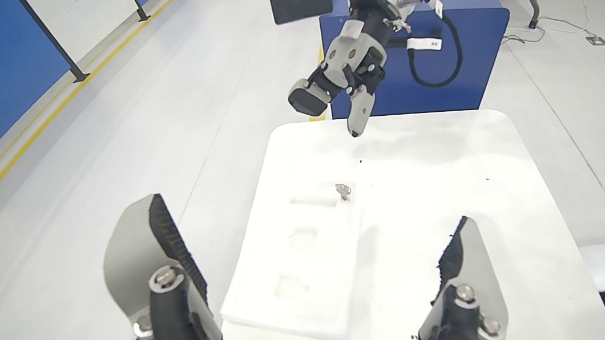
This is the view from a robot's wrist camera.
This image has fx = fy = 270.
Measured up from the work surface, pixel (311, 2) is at 0.367 meters.
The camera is 0.448 meters above the work surface.
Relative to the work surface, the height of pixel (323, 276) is 0.033 meters.
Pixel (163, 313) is 0.376 meters above the work surface.
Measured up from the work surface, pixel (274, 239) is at 0.030 meters.
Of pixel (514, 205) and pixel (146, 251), pixel (514, 205) is lower.
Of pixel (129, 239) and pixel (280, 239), pixel (129, 239) is higher.
